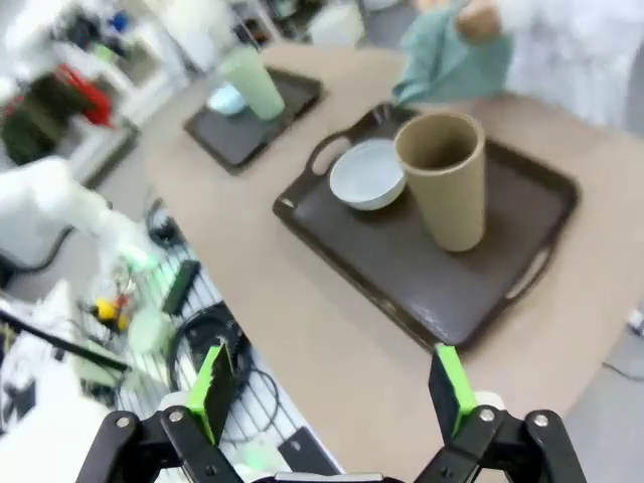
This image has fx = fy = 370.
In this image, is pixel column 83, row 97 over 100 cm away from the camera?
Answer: yes
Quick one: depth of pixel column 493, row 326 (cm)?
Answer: About 37.4 cm.
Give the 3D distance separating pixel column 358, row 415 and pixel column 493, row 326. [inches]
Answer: It comes to 7.2 in.
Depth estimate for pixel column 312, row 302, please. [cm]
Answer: Estimated at 49.5 cm.
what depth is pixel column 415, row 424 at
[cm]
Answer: 35.8 cm from the camera.
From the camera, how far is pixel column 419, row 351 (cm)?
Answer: Its depth is about 39.9 cm.
